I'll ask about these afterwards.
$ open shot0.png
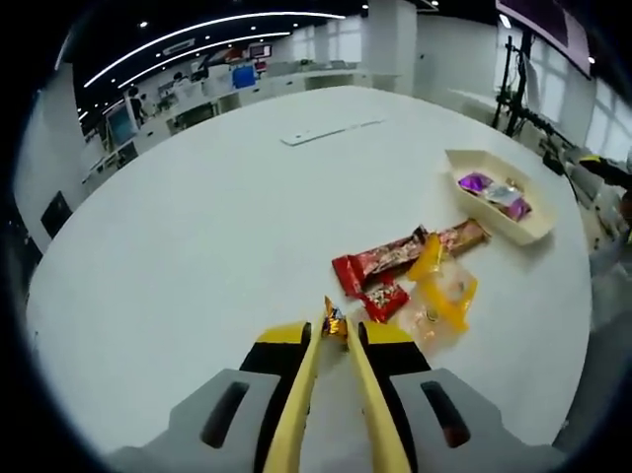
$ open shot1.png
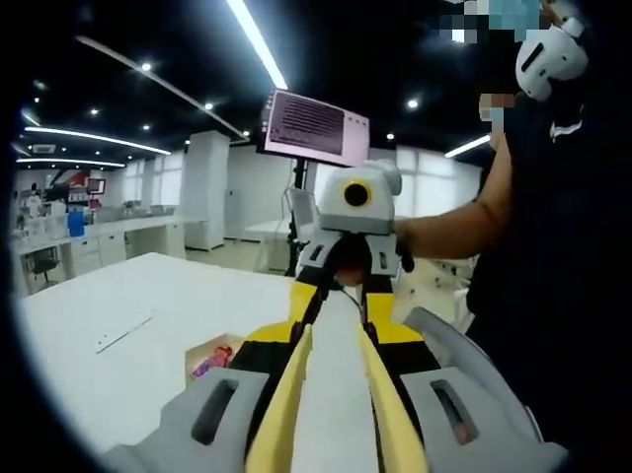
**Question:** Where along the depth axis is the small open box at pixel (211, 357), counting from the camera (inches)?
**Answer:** 12.0

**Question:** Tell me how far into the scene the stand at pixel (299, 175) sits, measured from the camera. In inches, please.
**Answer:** 41.8

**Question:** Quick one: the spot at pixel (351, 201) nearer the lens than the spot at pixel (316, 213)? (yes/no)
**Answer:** yes

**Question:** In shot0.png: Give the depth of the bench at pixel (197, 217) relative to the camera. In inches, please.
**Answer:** 9.3

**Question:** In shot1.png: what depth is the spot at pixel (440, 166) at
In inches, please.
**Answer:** 176.5

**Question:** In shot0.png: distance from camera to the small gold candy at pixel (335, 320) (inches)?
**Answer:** 4.6

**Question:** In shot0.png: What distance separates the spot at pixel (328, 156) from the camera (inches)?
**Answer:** 12.7

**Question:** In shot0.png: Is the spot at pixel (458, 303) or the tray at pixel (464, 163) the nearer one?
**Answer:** spot at pixel (458, 303)

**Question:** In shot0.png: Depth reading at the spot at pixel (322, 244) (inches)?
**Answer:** 7.8

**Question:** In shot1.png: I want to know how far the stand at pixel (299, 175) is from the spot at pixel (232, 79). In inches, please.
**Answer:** 105.6

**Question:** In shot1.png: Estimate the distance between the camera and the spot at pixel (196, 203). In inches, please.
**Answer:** 147.6

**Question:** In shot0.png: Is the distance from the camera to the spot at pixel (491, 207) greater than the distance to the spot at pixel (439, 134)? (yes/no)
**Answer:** no

